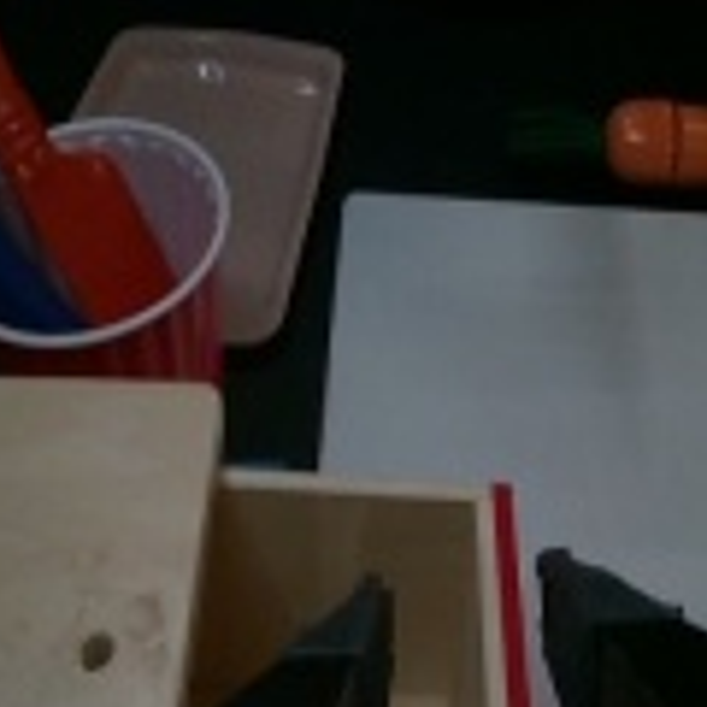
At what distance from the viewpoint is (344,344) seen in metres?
0.47

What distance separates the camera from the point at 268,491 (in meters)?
0.30

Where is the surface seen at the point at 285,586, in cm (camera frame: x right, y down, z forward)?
(-2.3, 6.0, 31.5)

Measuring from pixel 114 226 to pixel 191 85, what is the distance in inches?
11.08

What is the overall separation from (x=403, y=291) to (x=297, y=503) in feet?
0.69

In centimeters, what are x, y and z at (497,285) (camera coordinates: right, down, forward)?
(7.8, -2.7, 49.8)

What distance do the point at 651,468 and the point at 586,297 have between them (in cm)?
9.5

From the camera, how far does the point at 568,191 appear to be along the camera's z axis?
1.808ft

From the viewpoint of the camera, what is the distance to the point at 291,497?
301mm

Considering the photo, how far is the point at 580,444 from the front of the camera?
0.43 meters

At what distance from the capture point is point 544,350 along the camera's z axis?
18.46 inches

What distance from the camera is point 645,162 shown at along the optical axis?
0.54 m

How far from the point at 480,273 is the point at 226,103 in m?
0.20

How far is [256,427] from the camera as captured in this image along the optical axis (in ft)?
1.46

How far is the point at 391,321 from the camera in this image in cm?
48.3

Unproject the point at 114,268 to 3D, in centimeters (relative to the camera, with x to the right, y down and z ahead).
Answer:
(-8.7, -2.3, 35.5)
